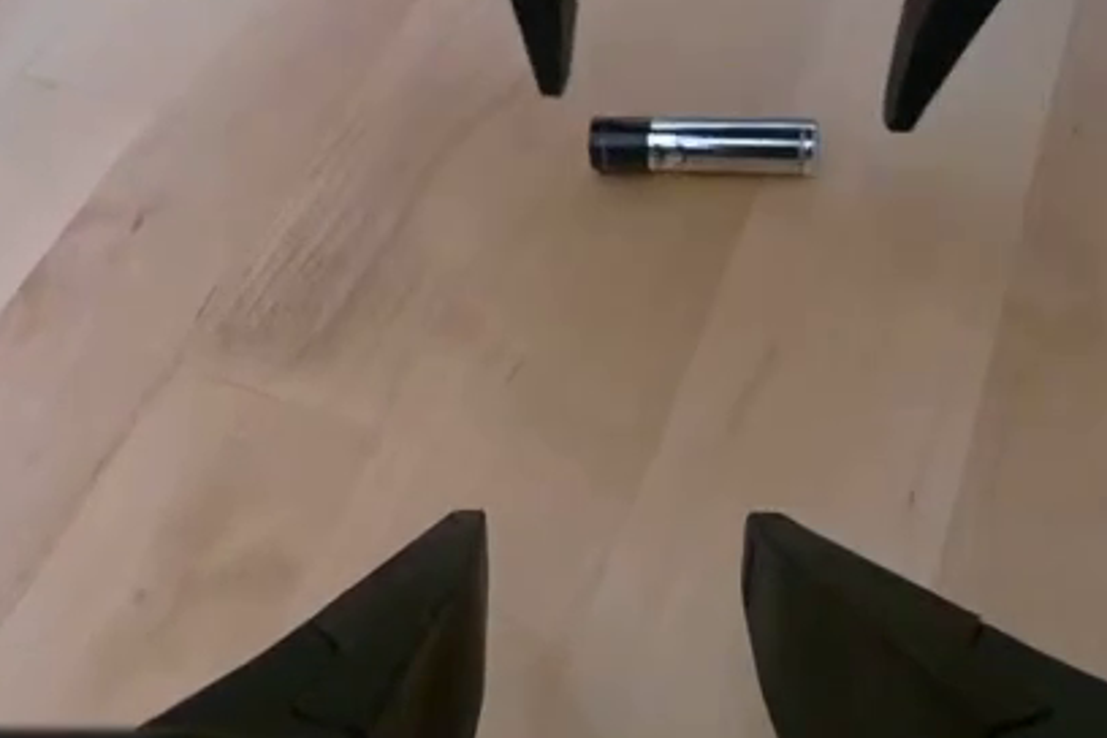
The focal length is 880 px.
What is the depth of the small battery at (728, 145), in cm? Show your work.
True span ≈ 4.3 cm
Edges: (589, 144), (817, 147)
Span in the image = √((817 − 589)² + (147 − 144)²) = 228 px
Depth = focal length × true span / span in the image = 880 × 4.3 / 228 = 16.6 cm
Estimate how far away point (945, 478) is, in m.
0.14
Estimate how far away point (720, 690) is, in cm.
12.6
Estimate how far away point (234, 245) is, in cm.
18.2
